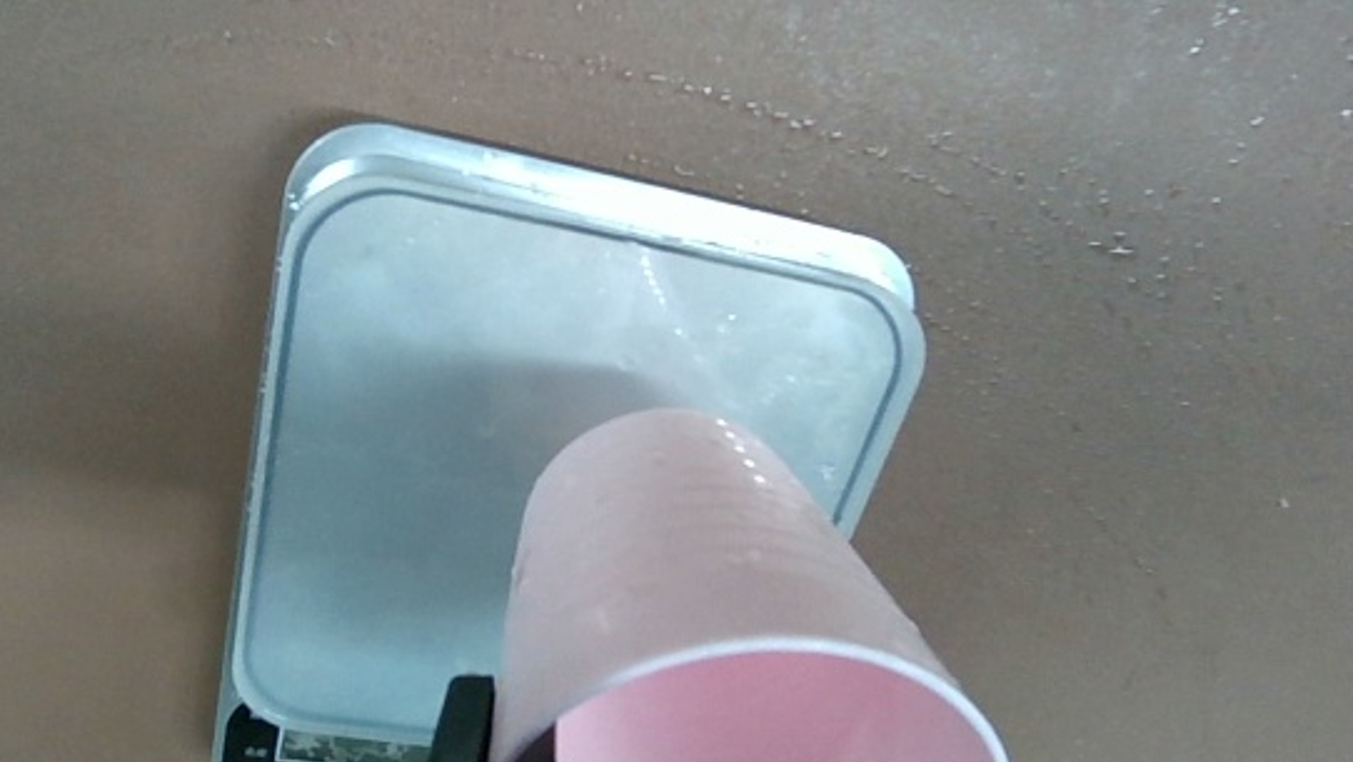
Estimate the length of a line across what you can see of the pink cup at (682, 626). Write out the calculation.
Real size ≈ 7.6 cm
Edge pixels: (513, 574), (990, 722)
Size in the image = sqrt((990 - 513)^2 + (722 - 574)^2) = 499 px
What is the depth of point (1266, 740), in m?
0.334
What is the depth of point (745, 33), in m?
0.218
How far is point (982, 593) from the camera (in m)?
0.294
